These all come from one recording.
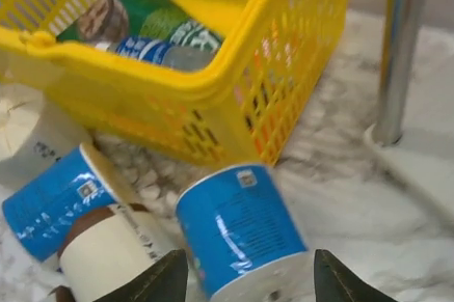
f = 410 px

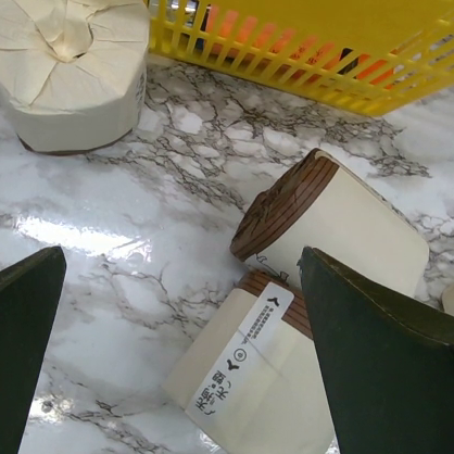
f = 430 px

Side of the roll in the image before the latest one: left.
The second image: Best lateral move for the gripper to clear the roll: right.
